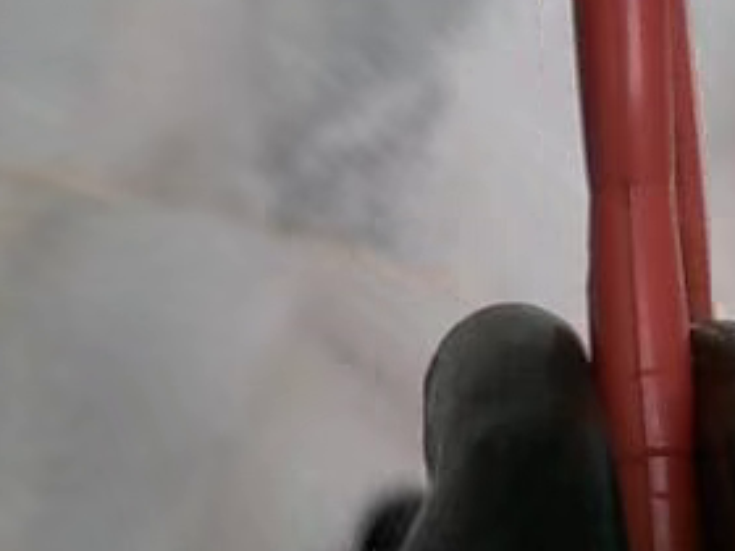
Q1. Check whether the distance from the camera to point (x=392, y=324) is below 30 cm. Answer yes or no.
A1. no

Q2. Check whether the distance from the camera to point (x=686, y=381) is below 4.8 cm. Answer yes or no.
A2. no

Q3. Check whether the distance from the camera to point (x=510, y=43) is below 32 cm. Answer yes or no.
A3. no

